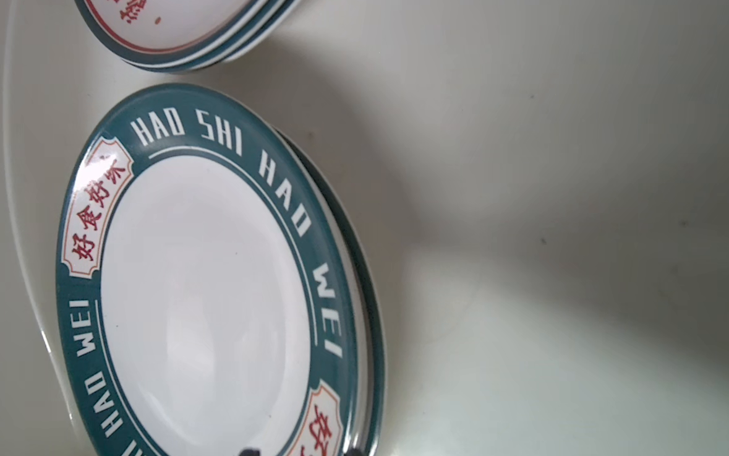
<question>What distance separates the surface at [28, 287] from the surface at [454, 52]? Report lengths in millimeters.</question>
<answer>Around 232 mm, point to point.</answer>
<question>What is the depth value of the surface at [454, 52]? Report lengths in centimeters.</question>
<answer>The camera is 13.4 cm from the surface at [454, 52].</answer>
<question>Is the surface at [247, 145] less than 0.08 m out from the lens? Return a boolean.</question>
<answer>false</answer>
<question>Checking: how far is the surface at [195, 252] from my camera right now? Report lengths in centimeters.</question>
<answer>I'd estimate 17.6 cm.</answer>
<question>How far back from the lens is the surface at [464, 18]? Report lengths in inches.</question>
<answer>Depth: 5.2 in.</answer>
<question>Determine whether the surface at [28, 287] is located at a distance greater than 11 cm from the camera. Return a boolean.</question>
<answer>true</answer>
